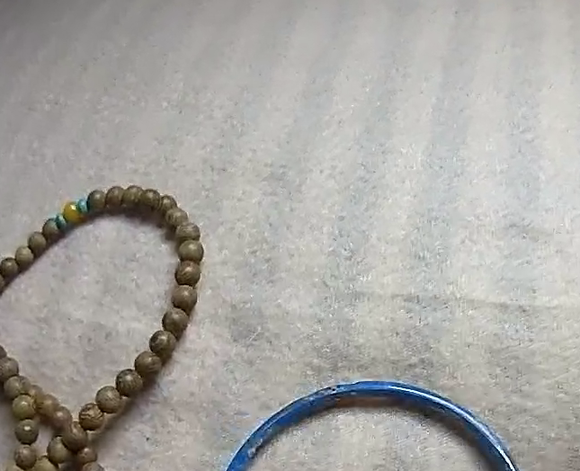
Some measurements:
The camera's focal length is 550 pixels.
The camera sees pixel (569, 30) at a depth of seven inches.
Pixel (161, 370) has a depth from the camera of five inches.
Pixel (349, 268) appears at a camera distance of five inches.
